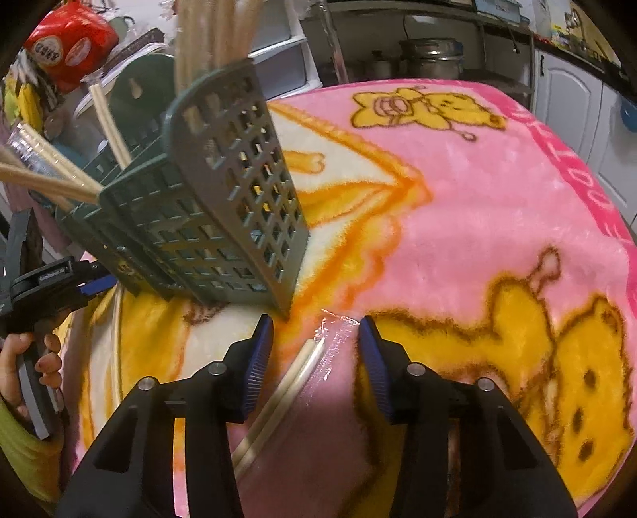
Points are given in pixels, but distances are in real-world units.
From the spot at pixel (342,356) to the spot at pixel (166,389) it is 8 cm.
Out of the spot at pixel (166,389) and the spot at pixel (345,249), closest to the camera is the spot at pixel (166,389).
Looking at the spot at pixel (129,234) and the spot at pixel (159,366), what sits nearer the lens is the spot at pixel (129,234).
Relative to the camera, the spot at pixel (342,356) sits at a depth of 11 cm.
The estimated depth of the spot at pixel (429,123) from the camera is 22 cm.
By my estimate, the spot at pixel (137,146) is 13 cm from the camera.
